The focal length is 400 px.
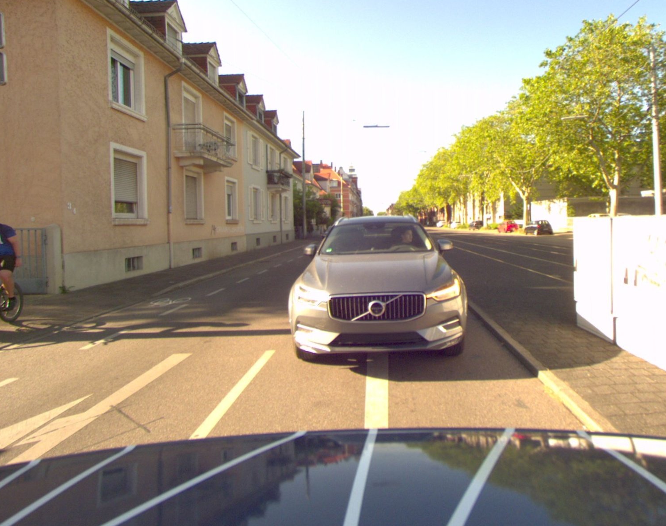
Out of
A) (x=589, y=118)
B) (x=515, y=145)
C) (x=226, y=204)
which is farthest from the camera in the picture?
(x=515, y=145)

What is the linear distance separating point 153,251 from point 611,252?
42.6ft

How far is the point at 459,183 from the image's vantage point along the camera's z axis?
228ft

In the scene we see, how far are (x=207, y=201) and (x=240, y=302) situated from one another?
965cm

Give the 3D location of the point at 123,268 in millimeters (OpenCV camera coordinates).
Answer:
(-5862, 114, 12215)

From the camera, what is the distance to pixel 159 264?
14023mm

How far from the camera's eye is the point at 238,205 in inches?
843

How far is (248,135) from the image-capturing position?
22.9m

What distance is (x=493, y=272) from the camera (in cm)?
1124

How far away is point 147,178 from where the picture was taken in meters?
13.3

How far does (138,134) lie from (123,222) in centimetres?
274

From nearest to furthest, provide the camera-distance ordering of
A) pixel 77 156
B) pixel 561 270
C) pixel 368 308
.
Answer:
1. pixel 368 308
2. pixel 77 156
3. pixel 561 270

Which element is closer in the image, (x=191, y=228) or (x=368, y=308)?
(x=368, y=308)

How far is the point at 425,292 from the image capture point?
397 cm

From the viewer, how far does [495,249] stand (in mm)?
19547

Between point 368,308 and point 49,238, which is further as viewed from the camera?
point 49,238

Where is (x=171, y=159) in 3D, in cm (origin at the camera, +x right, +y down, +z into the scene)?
(-563, -368, 1466)

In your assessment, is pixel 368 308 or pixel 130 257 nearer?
pixel 368 308

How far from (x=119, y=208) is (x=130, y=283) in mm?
2280

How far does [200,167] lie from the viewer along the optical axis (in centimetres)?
1533

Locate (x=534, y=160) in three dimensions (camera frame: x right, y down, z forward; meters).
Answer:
(20.26, -10.15, 37.70)

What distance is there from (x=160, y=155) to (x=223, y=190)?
548 cm

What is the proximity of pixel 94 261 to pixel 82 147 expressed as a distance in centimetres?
287
